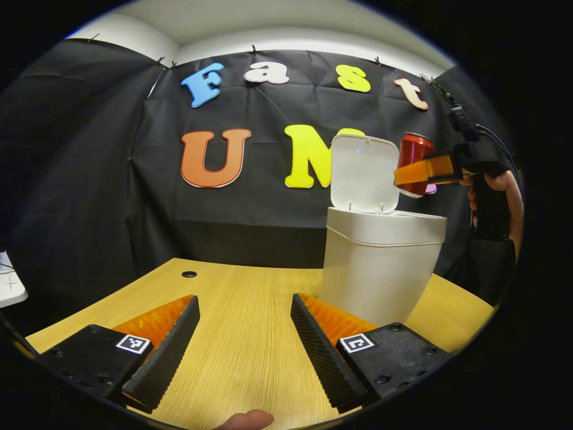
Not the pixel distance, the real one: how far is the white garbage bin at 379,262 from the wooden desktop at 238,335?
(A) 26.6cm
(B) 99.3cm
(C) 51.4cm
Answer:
A
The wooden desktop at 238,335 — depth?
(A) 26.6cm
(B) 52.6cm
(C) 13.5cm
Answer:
A
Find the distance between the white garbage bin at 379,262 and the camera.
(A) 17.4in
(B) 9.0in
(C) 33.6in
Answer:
B
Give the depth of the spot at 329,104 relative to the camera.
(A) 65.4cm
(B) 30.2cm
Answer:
A
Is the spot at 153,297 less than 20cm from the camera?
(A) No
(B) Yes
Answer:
A
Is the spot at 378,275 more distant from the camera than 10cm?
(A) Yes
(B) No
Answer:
A
